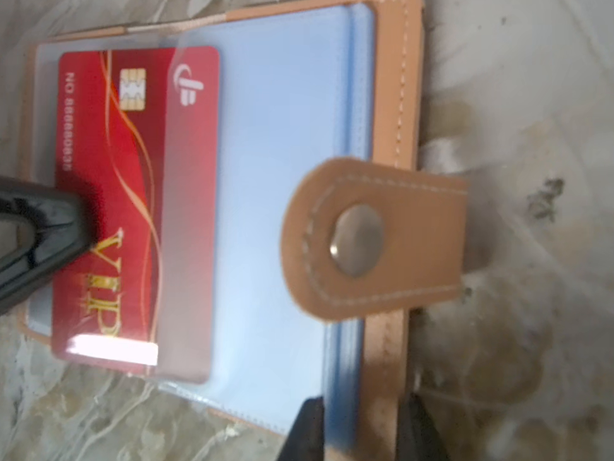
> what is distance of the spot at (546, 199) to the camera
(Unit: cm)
8.0 cm
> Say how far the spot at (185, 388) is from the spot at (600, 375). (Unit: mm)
101 mm
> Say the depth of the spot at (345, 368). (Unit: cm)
9.9 cm
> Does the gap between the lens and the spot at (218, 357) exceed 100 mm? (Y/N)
Y
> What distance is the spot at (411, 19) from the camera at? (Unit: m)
0.087 m
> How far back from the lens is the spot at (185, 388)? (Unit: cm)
12.6 cm
